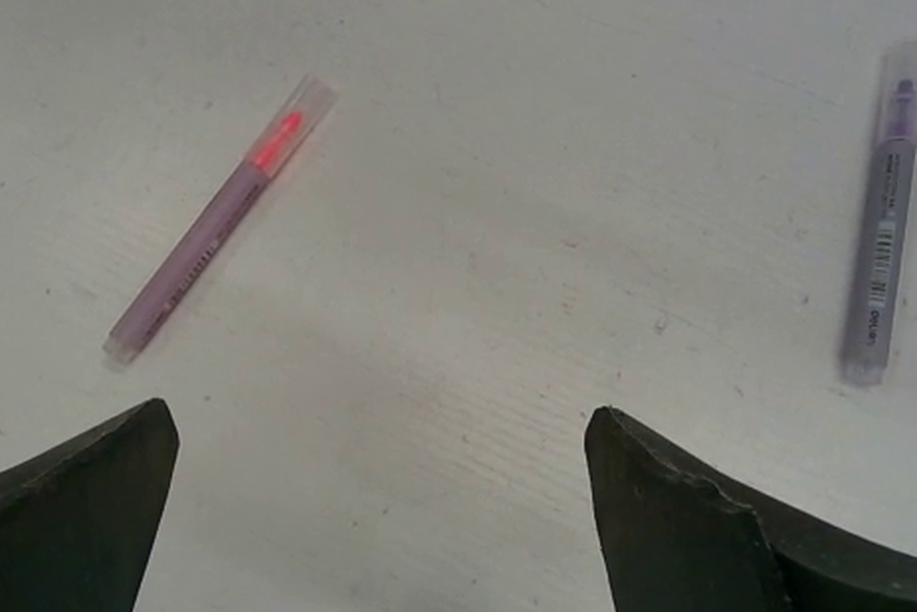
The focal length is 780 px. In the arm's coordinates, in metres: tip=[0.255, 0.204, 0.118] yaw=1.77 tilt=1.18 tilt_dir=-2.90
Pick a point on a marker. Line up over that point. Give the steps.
Marker: pixel (311, 100)
Going straight down, the gripper lands at: (424, 485)
Error right in the image ≈ -0.040 m
Error up in the image ≈ 0.139 m
Image right, in the arm's axes = (cos(yaw), sin(yaw)) = (cos(1.77), sin(1.77)) = (-0.198, 0.980)
Image up, in the arm's axes = (-sin(yaw), cos(yaw)) = (-0.980, -0.198)
Move = error right × image right + error up × image up = -0.040 × (-0.198, 0.980) + 0.139 × (-0.980, -0.198) = (-0.128, -0.067) m
New position = tip + move = (0.255, 0.204) + (-0.128, -0.067) = (0.127, 0.137) m
Distance to move = √((-0.128)² + (-0.067)²) = 0.144 m
Already lined up (within 0.02 m)? 0.144 ≥ 0.02, so no
